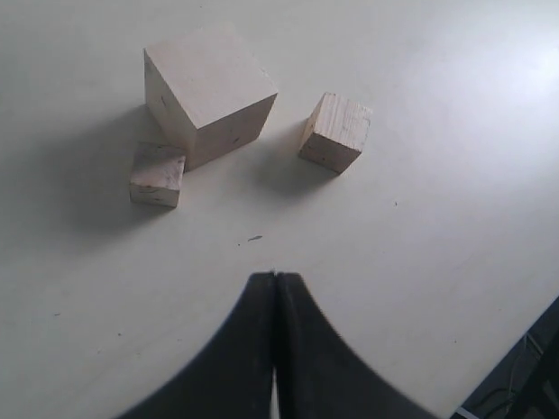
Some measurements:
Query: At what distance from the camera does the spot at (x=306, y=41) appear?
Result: 48.8 centimeters
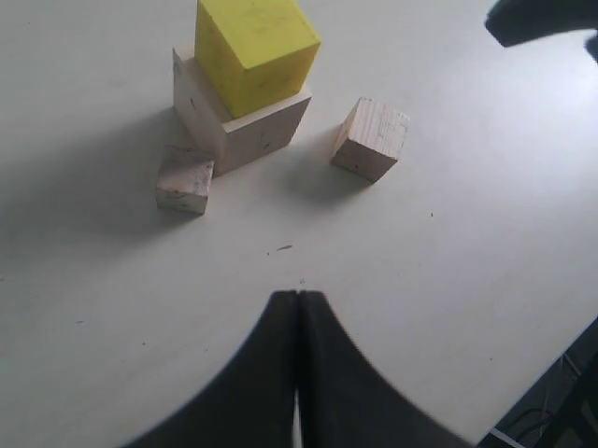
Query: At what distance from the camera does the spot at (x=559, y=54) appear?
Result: 56.8 centimeters
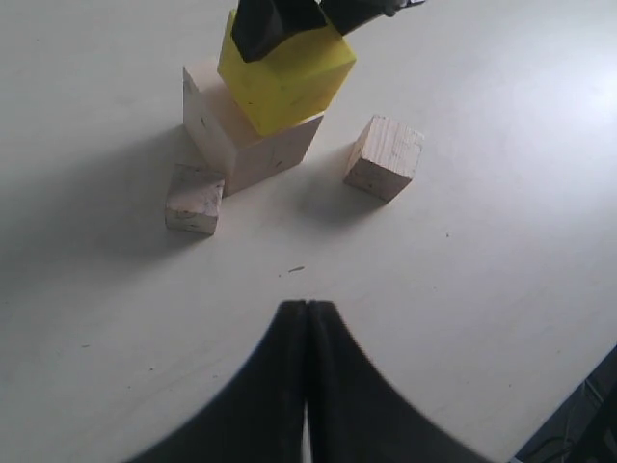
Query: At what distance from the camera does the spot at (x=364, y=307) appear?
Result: 39.6 centimeters
